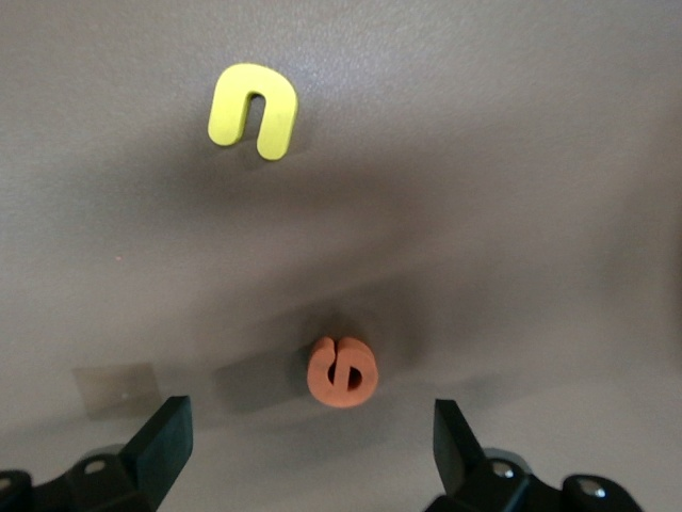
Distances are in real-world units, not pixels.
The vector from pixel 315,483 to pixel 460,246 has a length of 115 mm.
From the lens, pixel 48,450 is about 163 mm away.
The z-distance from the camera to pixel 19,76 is 122 mm.
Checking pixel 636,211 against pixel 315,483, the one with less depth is pixel 636,211.
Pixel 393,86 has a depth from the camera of 126 mm.
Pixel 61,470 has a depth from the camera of 166 mm.
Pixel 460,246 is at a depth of 142 mm.
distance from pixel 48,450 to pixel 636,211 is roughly 238 mm
